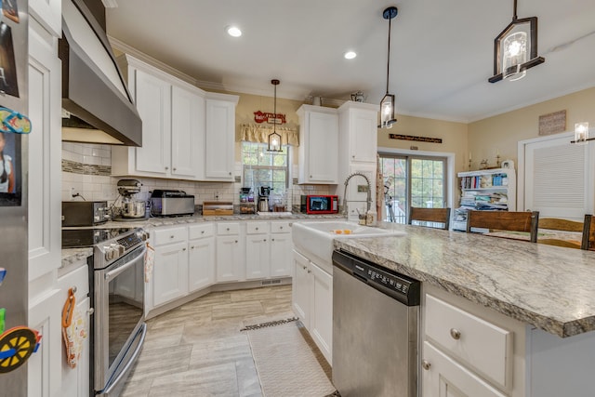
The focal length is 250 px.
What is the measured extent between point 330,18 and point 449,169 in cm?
410

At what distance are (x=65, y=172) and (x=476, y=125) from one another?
6.42 m

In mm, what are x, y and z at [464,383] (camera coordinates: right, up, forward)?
(491, -544, 727)

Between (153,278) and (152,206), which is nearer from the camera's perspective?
(153,278)

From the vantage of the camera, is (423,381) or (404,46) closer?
(423,381)

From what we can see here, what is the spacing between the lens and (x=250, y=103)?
12.2ft

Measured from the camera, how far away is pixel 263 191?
3.67m

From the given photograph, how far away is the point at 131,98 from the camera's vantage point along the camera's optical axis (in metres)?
2.17

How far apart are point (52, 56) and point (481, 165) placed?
5976 mm

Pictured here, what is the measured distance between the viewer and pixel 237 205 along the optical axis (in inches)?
144

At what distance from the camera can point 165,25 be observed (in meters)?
2.34

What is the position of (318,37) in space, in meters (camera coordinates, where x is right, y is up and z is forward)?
(0.21, 1.63, 2.51)

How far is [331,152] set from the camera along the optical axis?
12.5 feet

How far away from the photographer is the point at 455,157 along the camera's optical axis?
5.01 meters

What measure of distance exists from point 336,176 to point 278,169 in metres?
0.92

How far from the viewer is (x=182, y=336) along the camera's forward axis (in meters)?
2.11

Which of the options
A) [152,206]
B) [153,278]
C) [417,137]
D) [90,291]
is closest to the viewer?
[90,291]

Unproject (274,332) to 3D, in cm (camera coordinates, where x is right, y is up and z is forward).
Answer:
(-20, -118, 217)

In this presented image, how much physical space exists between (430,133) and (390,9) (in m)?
3.36

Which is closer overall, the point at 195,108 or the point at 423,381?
the point at 423,381

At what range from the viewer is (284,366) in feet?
5.74

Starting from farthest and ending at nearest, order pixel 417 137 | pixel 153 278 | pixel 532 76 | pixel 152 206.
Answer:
pixel 417 137 > pixel 532 76 > pixel 152 206 > pixel 153 278

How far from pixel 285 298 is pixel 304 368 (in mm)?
1163
